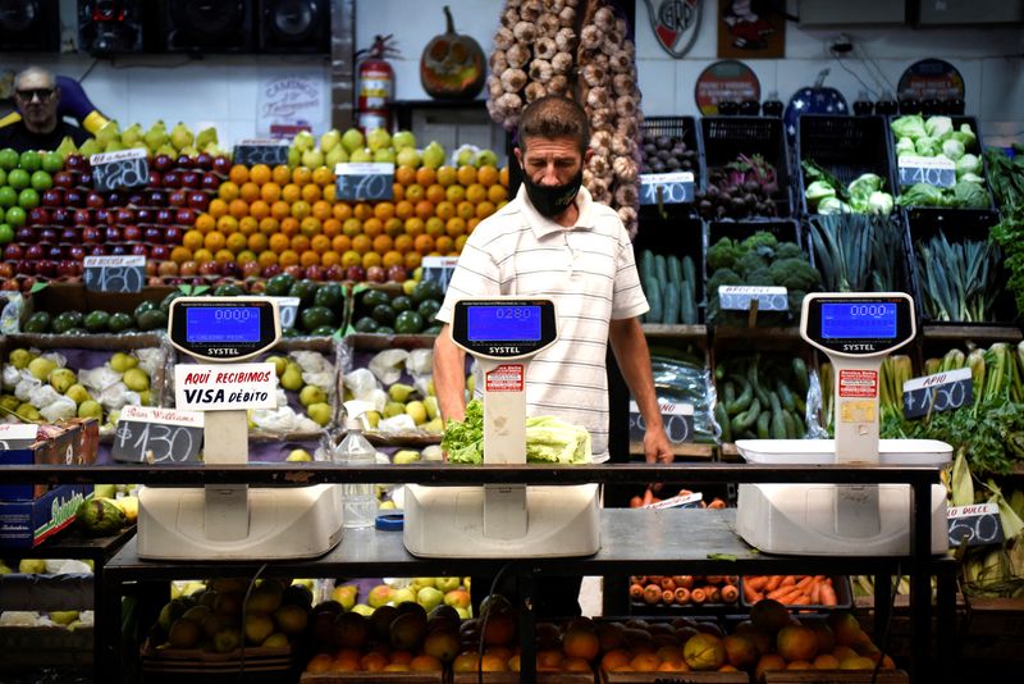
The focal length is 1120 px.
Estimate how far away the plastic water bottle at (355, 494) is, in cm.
377.7
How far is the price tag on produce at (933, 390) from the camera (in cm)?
462.1
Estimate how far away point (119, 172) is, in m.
6.13
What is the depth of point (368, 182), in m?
6.11
